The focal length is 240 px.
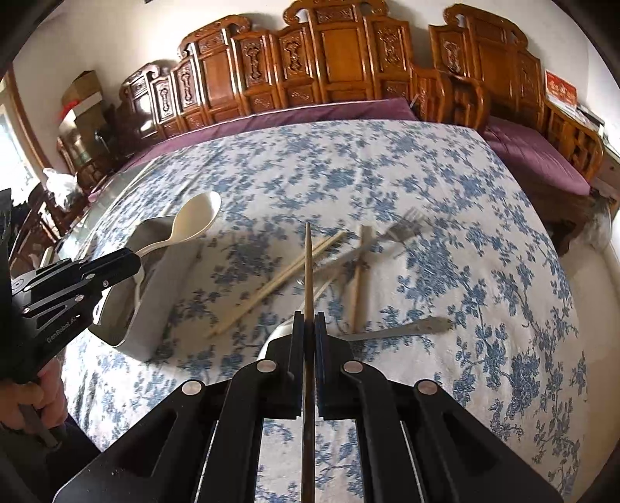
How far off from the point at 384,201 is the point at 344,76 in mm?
1009

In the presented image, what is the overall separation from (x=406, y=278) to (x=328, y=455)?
0.197 metres

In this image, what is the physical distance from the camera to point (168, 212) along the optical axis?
1.396 ft

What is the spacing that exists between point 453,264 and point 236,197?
1.167 feet

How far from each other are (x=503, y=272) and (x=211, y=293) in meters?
0.366

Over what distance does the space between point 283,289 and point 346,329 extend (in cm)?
8.5

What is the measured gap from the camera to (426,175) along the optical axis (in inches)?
13.81

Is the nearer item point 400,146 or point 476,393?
point 476,393

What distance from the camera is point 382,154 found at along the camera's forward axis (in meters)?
0.409

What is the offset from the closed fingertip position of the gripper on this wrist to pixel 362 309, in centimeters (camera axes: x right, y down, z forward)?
(5.3, 1.3, 10.6)

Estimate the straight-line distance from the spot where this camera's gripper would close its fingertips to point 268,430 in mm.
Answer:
132

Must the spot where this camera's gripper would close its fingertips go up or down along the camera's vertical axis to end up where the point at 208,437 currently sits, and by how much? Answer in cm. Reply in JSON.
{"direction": "down", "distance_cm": 1.8}

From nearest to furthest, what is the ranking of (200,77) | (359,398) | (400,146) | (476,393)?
(359,398) → (476,393) → (400,146) → (200,77)

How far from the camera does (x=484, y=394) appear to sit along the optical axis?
0.499ft

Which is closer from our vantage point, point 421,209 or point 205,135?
point 421,209

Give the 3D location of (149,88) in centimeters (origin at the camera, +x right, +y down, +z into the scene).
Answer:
(-112.3, -121.7, 105.9)

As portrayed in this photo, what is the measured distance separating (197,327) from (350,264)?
0.196 m

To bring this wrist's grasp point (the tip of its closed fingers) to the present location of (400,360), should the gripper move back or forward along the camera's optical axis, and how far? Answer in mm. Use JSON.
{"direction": "forward", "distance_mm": 66}

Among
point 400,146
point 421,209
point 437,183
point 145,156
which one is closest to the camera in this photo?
point 421,209

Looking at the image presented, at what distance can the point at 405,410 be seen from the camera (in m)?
0.064

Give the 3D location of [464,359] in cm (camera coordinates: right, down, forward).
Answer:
(14.9, 9.4, 17.9)

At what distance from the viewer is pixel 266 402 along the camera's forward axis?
66mm

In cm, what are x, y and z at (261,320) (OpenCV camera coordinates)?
(-5.1, 6.3, 24.8)

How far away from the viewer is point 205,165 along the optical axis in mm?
525

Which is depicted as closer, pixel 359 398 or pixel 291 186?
pixel 359 398

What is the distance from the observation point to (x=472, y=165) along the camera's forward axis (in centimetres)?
35.6

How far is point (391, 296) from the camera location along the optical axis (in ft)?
0.779
